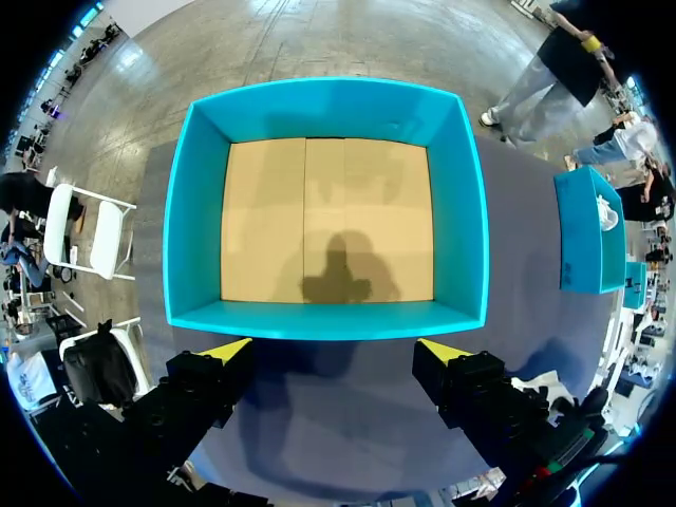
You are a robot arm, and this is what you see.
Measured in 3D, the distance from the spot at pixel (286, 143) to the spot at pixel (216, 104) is 14.5 centimeters.
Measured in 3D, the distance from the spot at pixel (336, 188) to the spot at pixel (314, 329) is 22.2 centimeters.
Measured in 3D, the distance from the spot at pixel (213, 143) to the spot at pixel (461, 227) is 38.6 centimeters.
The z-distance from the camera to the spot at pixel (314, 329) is 21.8 centimeters.
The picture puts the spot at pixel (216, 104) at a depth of 22.3 centimeters.
